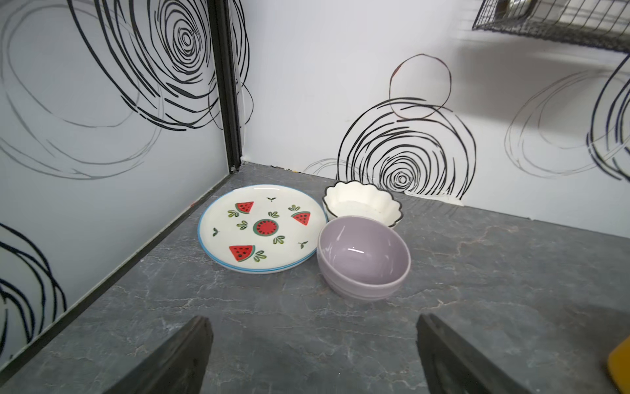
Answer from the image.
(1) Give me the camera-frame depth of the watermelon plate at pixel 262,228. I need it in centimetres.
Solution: 36.4 centimeters
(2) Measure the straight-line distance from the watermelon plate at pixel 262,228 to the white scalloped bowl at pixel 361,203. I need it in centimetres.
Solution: 20.4 centimeters
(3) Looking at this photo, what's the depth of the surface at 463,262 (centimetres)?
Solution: 35.7 centimeters
